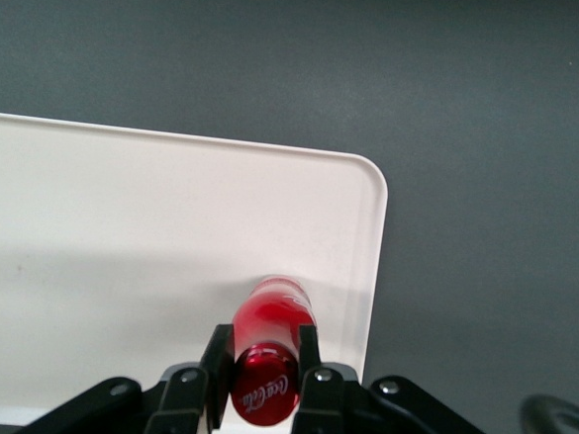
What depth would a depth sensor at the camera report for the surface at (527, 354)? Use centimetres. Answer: 35.9cm
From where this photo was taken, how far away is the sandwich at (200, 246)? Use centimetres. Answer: The camera can't see the sandwich from here.
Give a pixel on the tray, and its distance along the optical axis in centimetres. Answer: (113, 224), 32.1cm
